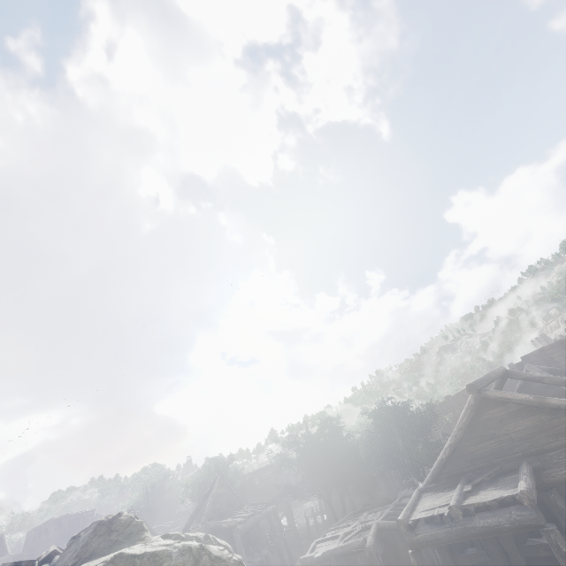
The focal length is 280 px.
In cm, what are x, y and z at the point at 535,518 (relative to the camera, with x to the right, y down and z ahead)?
(721, 673, 809)

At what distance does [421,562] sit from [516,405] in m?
6.53

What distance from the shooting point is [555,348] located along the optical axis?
2634 cm

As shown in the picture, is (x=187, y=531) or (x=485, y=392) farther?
(x=187, y=531)

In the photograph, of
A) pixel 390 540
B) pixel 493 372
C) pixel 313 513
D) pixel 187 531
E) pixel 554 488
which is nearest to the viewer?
pixel 554 488

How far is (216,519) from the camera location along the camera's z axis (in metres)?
23.0

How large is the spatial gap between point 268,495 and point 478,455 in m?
40.4

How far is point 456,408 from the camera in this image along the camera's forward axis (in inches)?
2472

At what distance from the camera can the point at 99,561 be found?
3.95m

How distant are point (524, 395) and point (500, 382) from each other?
4.83m

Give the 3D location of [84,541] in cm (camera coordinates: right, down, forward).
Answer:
(-332, 433, 473)

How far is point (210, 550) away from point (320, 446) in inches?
1350

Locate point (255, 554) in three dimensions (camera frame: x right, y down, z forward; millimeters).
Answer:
(-2233, 21801, 22688)

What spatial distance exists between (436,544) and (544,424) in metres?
5.61

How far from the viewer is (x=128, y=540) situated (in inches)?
192

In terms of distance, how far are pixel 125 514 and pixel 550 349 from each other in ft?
116

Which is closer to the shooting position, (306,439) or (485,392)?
(485,392)

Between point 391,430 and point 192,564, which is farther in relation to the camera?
point 391,430

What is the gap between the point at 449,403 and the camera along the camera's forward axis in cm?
6384

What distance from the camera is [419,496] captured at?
12000 mm

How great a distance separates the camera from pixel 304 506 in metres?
64.7

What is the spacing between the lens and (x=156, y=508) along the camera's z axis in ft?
179

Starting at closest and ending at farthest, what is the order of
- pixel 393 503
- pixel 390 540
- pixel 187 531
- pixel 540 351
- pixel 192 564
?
1. pixel 192 564
2. pixel 390 540
3. pixel 393 503
4. pixel 187 531
5. pixel 540 351
